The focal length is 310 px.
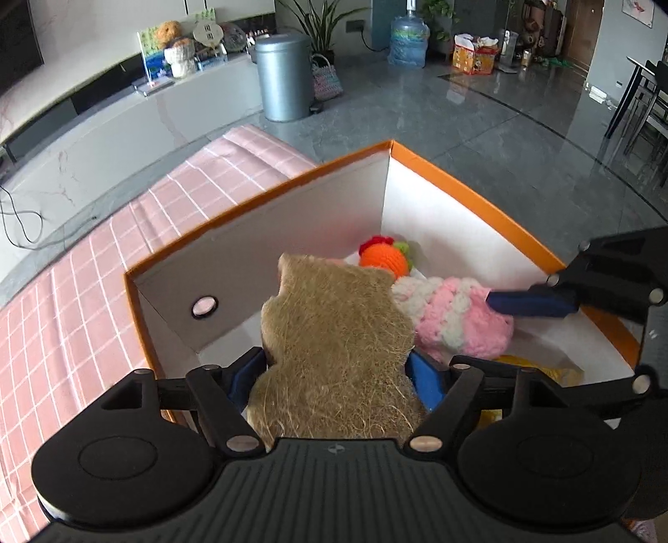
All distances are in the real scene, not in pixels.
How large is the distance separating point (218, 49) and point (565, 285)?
1598mm

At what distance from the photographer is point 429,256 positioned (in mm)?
259

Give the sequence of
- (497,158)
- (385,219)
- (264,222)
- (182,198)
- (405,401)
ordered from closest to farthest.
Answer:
(405,401) → (264,222) → (385,219) → (182,198) → (497,158)

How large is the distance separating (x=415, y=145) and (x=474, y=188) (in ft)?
1.067

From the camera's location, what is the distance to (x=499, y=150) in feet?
3.996

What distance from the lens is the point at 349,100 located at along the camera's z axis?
145.3 cm

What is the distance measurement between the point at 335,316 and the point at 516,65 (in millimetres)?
3684

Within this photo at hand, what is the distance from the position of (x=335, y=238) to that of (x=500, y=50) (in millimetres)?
3222

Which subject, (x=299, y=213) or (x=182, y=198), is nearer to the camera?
(x=299, y=213)

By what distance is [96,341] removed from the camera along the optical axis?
23.9 cm

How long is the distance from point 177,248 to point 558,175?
1.598 meters

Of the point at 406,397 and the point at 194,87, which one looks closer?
the point at 406,397

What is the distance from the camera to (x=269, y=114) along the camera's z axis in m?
1.323

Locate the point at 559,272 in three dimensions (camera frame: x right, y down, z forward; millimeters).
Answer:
(114, -3, 130)

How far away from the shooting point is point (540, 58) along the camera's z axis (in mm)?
2667

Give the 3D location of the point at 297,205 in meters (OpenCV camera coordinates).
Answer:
(-0.026, -0.049, 0.205)

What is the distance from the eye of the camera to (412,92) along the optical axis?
154.7 centimetres

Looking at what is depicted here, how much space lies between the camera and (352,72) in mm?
1704

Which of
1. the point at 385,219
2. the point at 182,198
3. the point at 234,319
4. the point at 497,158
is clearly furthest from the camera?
the point at 497,158

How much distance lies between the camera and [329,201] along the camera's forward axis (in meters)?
0.224

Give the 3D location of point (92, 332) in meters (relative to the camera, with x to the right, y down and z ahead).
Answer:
(-0.247, 0.055, 0.245)

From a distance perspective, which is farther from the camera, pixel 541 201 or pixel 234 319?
pixel 541 201

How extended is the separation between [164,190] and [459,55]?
96.63 inches
